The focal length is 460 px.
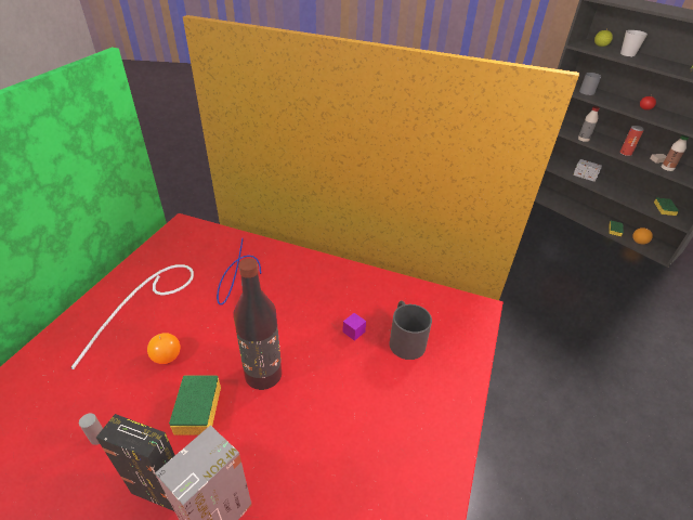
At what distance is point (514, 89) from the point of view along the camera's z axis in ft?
3.320

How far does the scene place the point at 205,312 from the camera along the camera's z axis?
3.525 ft

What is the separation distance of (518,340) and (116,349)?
1.467m

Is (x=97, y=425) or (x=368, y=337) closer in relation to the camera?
(x=97, y=425)

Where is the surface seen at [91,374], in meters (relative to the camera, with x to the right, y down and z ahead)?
(-0.517, 0.232, 0.938)

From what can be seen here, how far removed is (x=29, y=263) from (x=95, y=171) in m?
0.263

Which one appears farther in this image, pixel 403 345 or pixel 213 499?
pixel 403 345

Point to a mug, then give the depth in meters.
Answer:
(410, 322), 1.028 meters

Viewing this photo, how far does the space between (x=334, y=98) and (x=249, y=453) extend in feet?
2.778

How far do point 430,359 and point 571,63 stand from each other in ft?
6.483

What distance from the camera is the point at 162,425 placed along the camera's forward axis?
86.0cm

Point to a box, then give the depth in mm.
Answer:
(206, 480), 610 mm

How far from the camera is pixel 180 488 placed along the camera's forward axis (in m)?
0.602

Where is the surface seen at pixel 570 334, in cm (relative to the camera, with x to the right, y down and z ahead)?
(91.2, 30.3, 188.7)

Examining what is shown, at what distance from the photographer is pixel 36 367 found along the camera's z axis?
945 millimetres

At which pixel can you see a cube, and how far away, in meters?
[354,326], 1.010 meters

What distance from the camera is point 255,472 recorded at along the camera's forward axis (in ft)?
2.621

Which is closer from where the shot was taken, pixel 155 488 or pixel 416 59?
pixel 155 488

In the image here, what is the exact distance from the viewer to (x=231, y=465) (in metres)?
0.640

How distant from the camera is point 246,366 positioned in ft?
2.909
